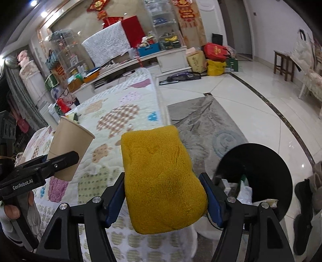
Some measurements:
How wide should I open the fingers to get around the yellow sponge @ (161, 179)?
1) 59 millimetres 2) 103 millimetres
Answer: 1
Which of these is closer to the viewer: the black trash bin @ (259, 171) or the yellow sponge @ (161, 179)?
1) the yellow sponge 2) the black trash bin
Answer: 1
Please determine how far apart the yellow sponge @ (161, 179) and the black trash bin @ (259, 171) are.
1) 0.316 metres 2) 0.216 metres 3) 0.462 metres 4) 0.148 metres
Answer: 1
